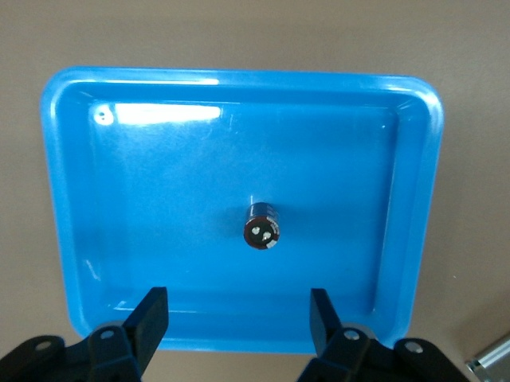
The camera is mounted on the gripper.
Q1. Of the capacitor at x=260, y=227 and the blue tray at x=162, y=154, which object has the smaller physical size?
A1. The capacitor

Q2. To bring the capacitor at x=260, y=227 to the blue tray at x=162, y=154, is the motion to the right or to the left in the image?
A2. Left

Q3. Toward the blue tray at x=162, y=154 in the image: is the capacitor at x=260, y=227 moved up or down?
A3. Up

